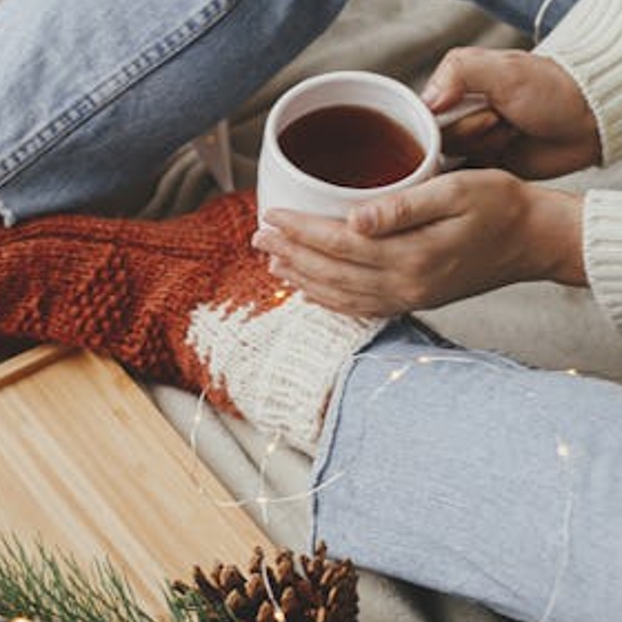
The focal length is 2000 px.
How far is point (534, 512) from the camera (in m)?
0.969
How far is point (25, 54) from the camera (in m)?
1.067
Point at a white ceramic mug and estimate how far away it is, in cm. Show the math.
Position in the image: (345, 94)
Edges: (258, 176), (478, 98)
Span in pixels = sqrt((478 - 258)^2 + (176 - 98)^2) = 233 px
Physical span: about 11.4 cm
Distance from the camera = focal length * physical span / span in pixels = 2000 * 11.4 / 233 = 97.9 cm
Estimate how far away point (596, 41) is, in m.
1.034
